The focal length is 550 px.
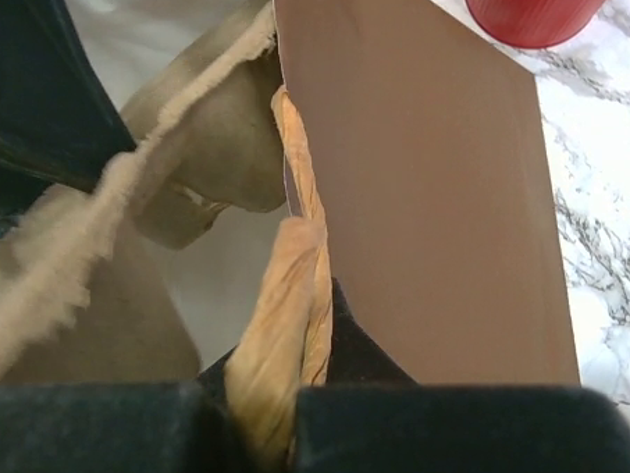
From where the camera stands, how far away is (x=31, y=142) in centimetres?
11.2

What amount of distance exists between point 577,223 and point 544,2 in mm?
161

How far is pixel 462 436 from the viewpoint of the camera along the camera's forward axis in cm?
3.2

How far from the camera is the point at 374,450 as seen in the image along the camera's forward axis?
32 millimetres

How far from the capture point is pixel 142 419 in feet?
0.111

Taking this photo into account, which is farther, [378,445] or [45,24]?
[45,24]

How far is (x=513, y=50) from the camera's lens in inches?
16.26

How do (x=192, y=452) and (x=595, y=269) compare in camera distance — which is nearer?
(x=192, y=452)

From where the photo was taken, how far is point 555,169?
1.323 ft

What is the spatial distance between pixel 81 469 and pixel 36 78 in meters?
0.105

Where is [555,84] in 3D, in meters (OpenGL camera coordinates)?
(0.185, 0.117, -0.407)

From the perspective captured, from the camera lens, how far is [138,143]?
134mm

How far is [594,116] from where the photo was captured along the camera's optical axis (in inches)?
15.84

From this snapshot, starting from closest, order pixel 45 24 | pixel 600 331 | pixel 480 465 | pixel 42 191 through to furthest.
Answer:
pixel 480 465, pixel 45 24, pixel 42 191, pixel 600 331

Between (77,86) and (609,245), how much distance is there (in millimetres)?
388

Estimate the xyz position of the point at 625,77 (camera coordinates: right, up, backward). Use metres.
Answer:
(0.237, 0.122, -0.401)

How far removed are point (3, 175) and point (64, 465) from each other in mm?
130

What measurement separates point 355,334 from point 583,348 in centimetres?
35.1

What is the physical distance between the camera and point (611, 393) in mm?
389

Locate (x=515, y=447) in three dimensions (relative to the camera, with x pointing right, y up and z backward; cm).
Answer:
(1.1, -1.2, -3.1)

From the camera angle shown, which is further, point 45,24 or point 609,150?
point 609,150

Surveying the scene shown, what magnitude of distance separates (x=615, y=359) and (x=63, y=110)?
1.323 feet

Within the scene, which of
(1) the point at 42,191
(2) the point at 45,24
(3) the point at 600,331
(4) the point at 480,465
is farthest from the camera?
(3) the point at 600,331
